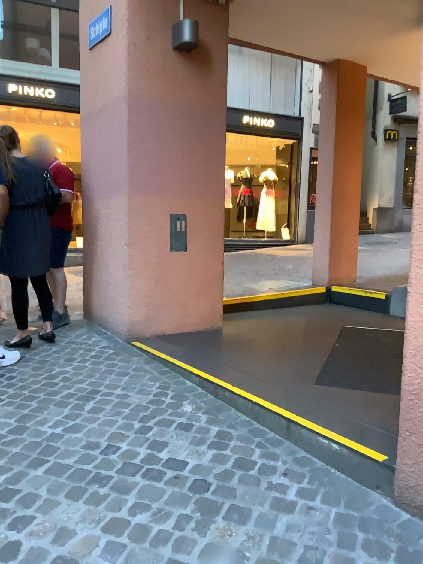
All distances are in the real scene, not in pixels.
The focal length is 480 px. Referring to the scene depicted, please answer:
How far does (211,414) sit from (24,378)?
4.23ft

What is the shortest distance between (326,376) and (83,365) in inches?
63.1

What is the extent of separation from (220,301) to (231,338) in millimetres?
553

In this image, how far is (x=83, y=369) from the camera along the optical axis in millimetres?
3186

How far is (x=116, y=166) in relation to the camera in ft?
12.0

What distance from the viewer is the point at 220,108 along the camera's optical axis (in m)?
4.00

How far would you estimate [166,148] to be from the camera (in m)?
3.78

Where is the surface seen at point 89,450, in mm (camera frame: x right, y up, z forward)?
(-557, -772, 2211)

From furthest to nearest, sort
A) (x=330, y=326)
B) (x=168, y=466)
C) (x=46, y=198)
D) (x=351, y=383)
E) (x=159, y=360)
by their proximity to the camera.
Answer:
(x=330, y=326) > (x=46, y=198) > (x=159, y=360) > (x=351, y=383) > (x=168, y=466)

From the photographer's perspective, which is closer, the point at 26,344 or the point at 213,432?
the point at 213,432

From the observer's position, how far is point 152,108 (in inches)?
145

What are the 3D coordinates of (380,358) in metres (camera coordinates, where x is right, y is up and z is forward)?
(1.16, -0.52, 3.31)

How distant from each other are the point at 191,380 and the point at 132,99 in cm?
210

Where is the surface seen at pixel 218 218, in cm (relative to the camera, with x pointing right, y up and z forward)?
(6, 54, 411)

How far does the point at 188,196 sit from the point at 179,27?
4.12 feet

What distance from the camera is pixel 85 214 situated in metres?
4.40

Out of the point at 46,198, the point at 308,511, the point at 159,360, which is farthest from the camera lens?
the point at 46,198

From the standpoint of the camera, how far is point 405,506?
1.78m

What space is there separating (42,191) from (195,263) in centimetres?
133

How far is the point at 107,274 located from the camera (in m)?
3.92

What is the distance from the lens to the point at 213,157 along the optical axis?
4.04 m

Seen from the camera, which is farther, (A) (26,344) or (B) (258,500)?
(A) (26,344)

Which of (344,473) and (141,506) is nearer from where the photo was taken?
(141,506)
